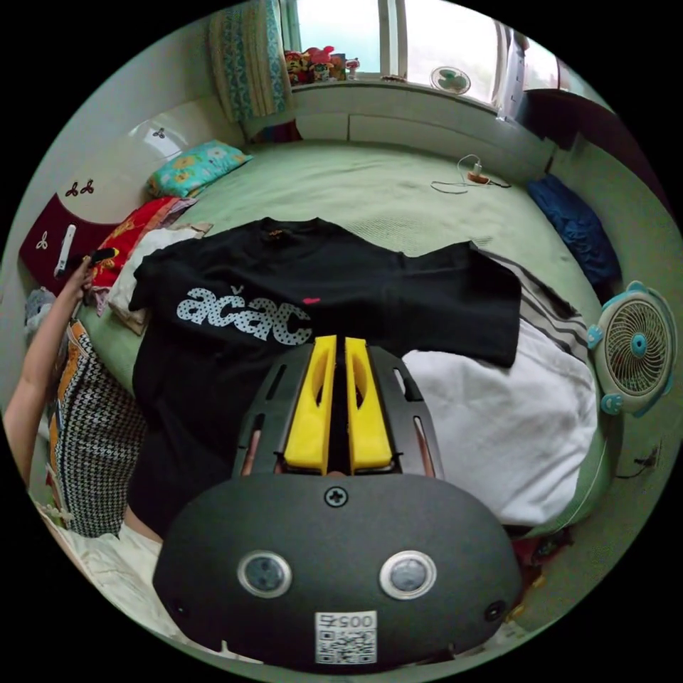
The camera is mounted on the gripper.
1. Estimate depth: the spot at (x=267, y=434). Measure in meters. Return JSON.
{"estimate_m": 0.064}
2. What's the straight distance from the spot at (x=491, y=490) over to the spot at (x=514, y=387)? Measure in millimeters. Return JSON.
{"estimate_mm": 86}
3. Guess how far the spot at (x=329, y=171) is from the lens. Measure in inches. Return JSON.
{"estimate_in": 23.1}
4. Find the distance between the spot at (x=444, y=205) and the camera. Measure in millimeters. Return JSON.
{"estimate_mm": 459}
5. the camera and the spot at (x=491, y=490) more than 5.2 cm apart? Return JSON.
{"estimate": true}
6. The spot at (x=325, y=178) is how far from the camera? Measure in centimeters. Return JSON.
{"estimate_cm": 55.4}
